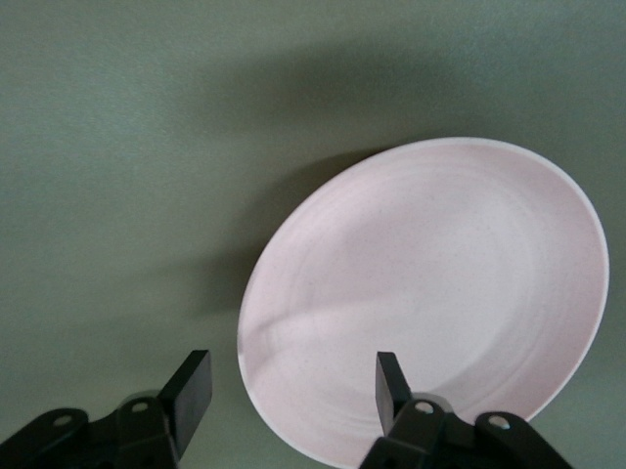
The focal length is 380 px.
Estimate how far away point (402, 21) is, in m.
0.159
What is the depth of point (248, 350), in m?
0.175
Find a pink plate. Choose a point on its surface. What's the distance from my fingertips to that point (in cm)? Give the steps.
Where the fingertips would meet: pixel (292, 381), depth ≈ 16.4 cm
Pink plate: pixel (421, 294), depth ≈ 20.4 cm
Forward = object depth - fingertip depth = 20.4 - 16.4 = 4.0 cm
Right of the fingertips ≈ 6.7 cm
Down from the fingertips ≈ -3.2 cm
Straight-line distance = √(forward² + right² + down²) = √(4.0² + 6.7² + (-3.2)²) = 8.4 cm
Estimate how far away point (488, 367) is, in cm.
22.5
